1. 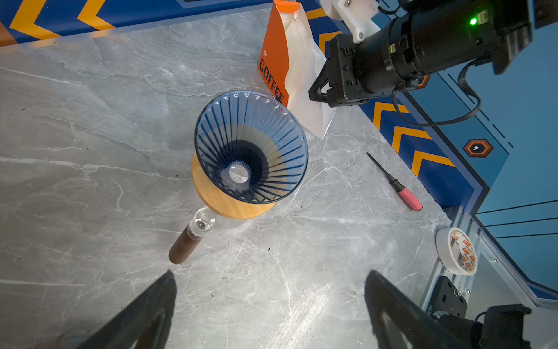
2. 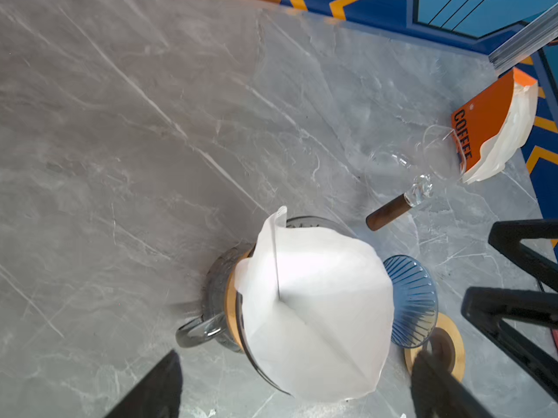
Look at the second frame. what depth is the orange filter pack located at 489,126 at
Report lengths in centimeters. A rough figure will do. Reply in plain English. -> 47 centimeters or so.
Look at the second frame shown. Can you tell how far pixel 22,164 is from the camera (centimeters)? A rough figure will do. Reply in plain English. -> Its depth is about 31 centimeters.
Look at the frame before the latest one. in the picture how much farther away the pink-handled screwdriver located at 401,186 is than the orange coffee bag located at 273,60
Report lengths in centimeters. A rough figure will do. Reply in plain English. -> Roughly 7 centimeters.
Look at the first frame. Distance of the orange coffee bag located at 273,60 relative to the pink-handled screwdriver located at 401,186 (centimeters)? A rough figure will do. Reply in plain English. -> Approximately 38 centimeters.
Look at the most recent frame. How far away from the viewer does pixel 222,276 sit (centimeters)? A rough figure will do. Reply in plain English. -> Looks like 34 centimeters.
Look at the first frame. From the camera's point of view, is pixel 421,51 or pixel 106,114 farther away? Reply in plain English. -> The farther one is pixel 106,114.
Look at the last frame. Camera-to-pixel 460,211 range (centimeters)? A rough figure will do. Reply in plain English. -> It's about 51 centimeters away.
